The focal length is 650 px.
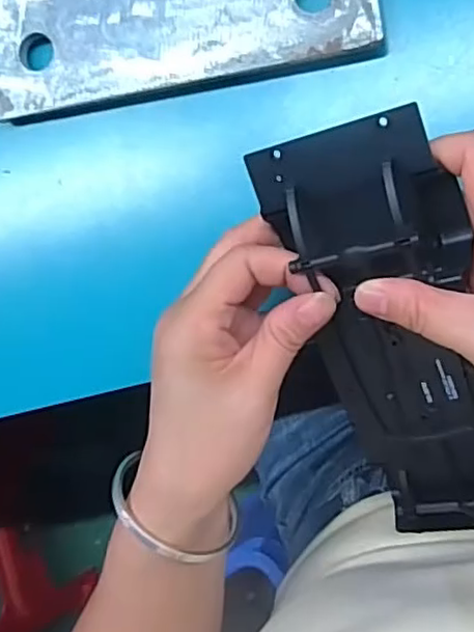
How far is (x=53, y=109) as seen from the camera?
0.33m

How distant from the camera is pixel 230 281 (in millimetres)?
248

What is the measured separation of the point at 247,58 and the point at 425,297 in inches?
5.69

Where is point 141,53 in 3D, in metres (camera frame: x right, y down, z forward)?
(-0.042, -0.124, 0.312)

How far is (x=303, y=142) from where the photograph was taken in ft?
0.79

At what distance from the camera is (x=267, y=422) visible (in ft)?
0.85

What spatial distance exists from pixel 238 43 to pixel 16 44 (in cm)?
11.4

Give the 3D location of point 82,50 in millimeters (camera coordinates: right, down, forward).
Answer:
(-70, -127, 322)

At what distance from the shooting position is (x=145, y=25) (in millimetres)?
310

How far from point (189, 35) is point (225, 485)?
0.20 m

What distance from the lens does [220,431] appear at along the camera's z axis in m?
0.25

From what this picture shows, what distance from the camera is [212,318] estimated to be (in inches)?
9.67

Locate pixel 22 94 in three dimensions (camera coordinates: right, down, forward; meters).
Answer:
(-0.101, -0.109, 0.337)

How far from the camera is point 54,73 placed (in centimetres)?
32.9

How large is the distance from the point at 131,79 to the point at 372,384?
18.2 centimetres

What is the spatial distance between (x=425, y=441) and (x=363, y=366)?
1.78 inches

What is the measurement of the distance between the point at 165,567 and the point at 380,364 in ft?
0.41

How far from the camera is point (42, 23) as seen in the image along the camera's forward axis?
1.079ft
